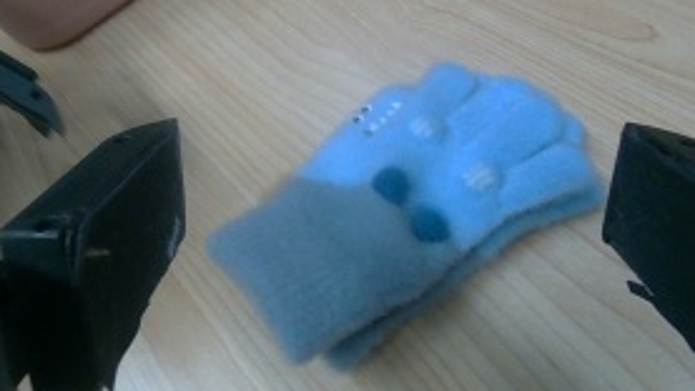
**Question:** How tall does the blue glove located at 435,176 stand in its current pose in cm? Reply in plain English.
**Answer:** It's 2.6 cm tall.

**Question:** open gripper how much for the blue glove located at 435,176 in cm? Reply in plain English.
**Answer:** Approximately 7.2 cm.

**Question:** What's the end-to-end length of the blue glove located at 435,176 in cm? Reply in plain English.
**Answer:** Around 13.2 cm, longest side.

